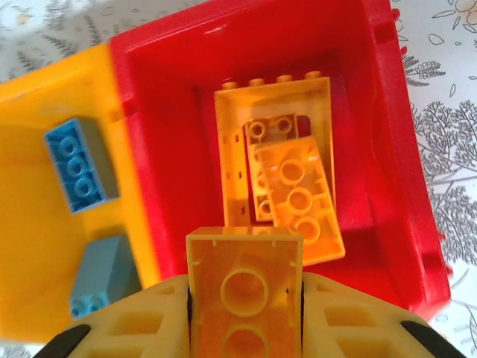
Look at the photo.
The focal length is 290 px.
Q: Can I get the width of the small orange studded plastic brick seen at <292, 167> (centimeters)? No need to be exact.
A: approximately 3 centimeters
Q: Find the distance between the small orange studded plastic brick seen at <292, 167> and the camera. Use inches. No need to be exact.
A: approximately 6 inches
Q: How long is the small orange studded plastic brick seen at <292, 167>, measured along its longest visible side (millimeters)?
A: approximately 66 millimeters
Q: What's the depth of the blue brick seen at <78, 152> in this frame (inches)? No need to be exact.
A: approximately 8 inches
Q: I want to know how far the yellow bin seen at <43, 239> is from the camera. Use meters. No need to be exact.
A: approximately 0.20 meters
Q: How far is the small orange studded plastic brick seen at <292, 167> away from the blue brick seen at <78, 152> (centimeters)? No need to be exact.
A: approximately 16 centimeters
